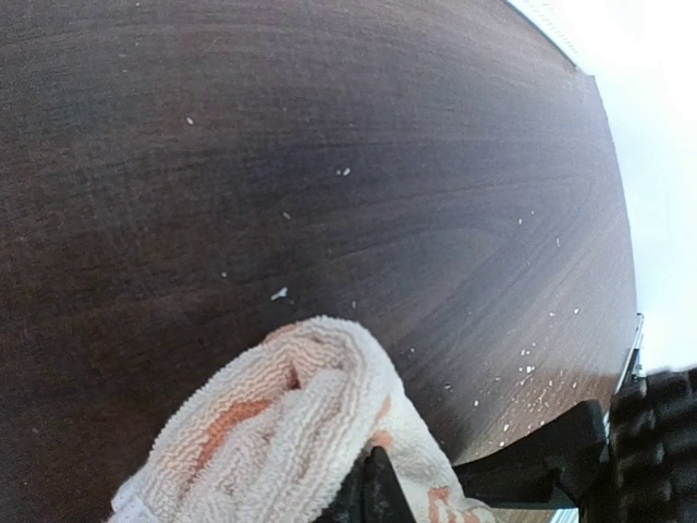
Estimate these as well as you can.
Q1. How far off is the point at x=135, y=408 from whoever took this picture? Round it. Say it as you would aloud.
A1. eight centimetres

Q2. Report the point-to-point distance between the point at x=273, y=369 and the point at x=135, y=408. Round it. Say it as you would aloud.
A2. four centimetres

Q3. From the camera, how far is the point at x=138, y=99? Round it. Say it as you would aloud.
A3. eight centimetres

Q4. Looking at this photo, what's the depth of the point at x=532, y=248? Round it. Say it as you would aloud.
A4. twenty-one centimetres

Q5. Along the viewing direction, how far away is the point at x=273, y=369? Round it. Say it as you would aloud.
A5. nine centimetres

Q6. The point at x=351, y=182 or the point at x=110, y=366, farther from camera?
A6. the point at x=351, y=182

